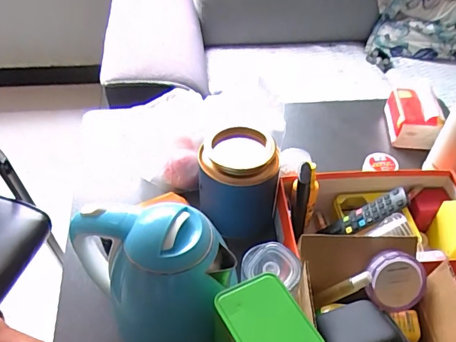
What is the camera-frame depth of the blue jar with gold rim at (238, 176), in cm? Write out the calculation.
Opposite edges: (238, 125), (238, 241)
Physical size across the view ≈ 18.6 cm
Size in pixels = 241 - 125 = 116 px
Focal length ≈ 430 px
Distance = focal length · physical size / size in pixels = 430 · 18.6 / 116 = 68.9 cm
